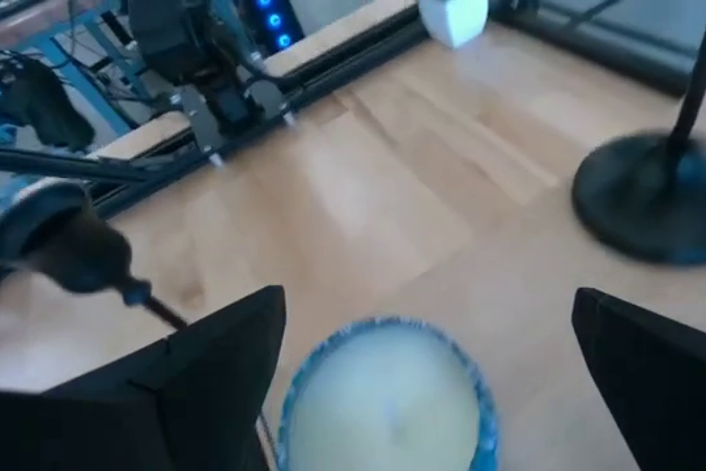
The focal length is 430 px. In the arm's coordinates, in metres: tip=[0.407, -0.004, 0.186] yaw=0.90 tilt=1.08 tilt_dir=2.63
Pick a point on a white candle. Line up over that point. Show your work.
White candle: pixel (386, 399)
Spot straight below the gripper: (451, 340)
Error right in the picture ≈ -0.020 m
Error up in the picture ≈ -0.015 m
Picture right, in the arm's axes = (cos(yaw), sin(yaw)) = (cos(0.90), sin(0.90)) = (0.622, 0.783)
Picture up, in the arm's axes = (-sin(yaw), cos(yaw)) = (-0.783, 0.622)
Move = error right × picture right + error up × picture up = -0.020 × (0.622, 0.783) + (-0.015) × (-0.783, 0.622) = (-0.001, -0.025) m
Goal = tip + move = (0.407, -0.004) + (-0.001, -0.025) = (0.406, -0.029) m
Distance to move = √((-0.001)² + (-0.025)²) = 0.025 m
Already lined up (within 0.02 m)? 0.025 ≥ 0.02, so no
